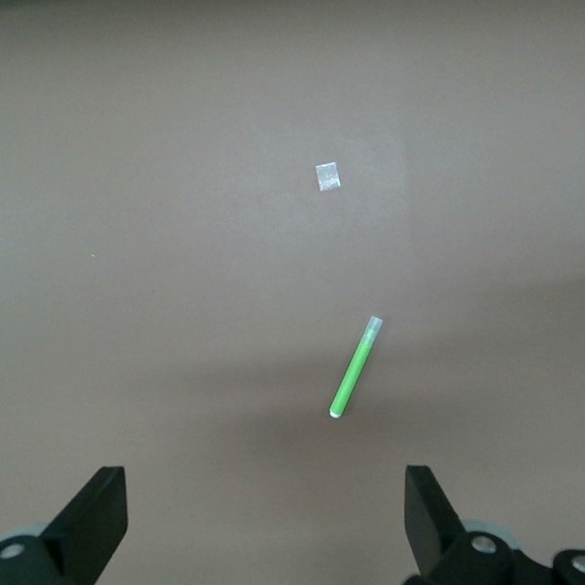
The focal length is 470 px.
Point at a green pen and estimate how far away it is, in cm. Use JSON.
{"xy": [363, 347], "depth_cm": 56.8}
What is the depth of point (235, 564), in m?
0.610
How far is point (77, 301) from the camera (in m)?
0.590
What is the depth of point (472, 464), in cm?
58.0
